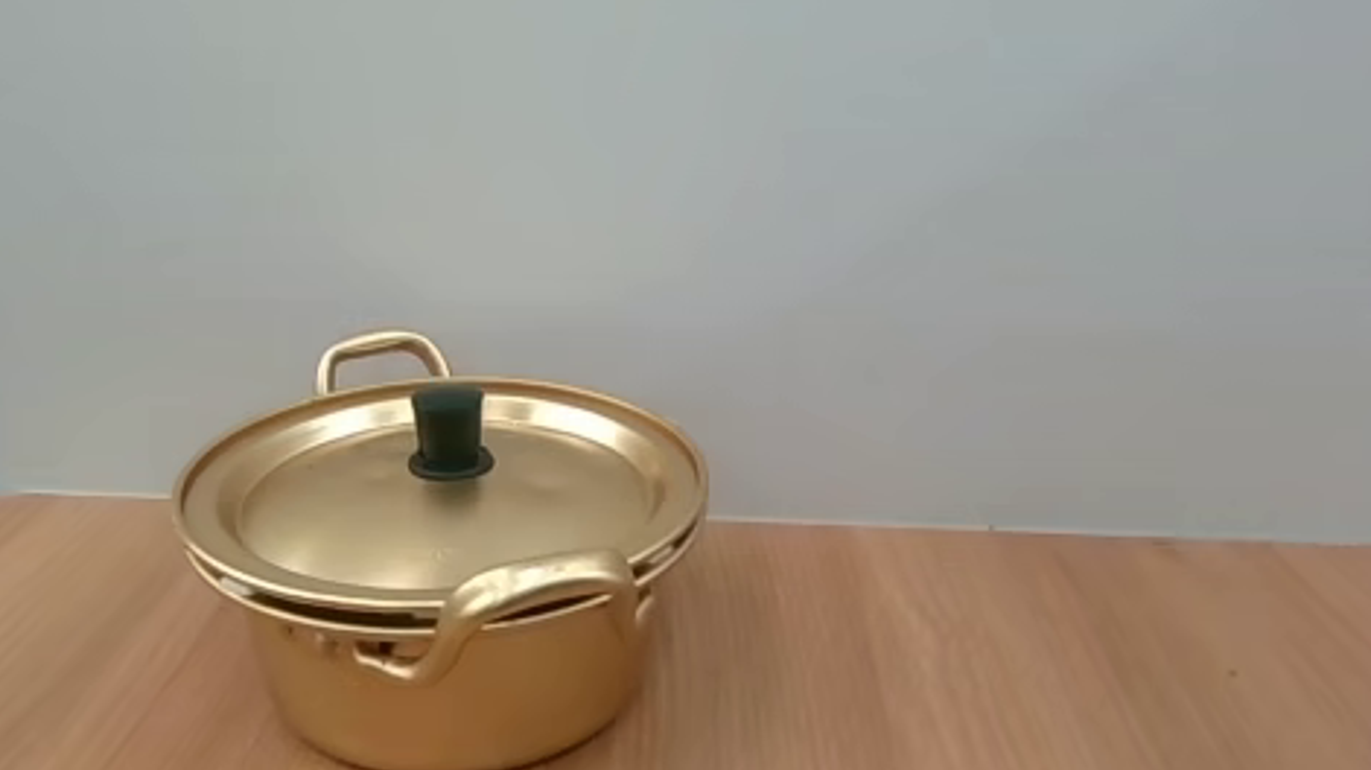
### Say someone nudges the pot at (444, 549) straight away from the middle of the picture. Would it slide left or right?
Left

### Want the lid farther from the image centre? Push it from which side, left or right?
Right

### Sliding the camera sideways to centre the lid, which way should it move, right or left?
Left

